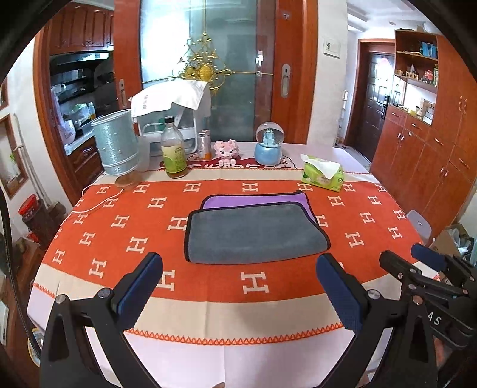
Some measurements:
[INFO] the pink toy at (227, 151) physical width: 80 mm
[INFO] direct distance the green tissue pack at (320, 173)–the pink toy at (227, 151): 318 mm
[INFO] the bottle at (171, 138) distance from the small can at (204, 146): 158 mm
[INFO] the pink toy at (227, 151) depth (from camera): 620 mm
